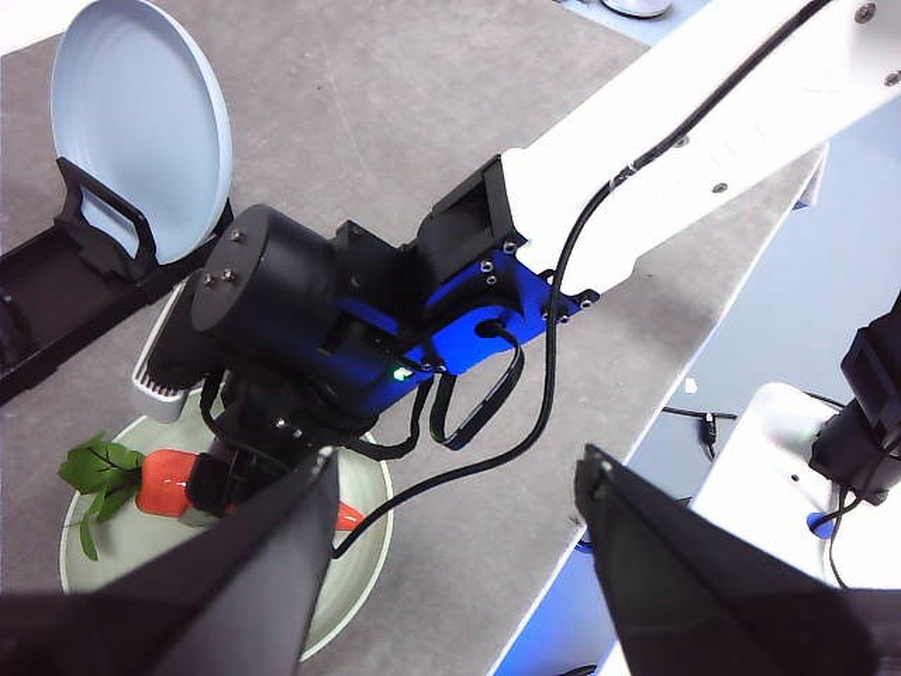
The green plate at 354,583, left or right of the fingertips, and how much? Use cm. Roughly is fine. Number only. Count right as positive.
-7
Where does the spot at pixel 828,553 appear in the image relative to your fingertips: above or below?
below
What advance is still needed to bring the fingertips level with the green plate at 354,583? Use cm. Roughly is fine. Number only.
21
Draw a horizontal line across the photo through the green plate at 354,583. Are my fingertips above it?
yes
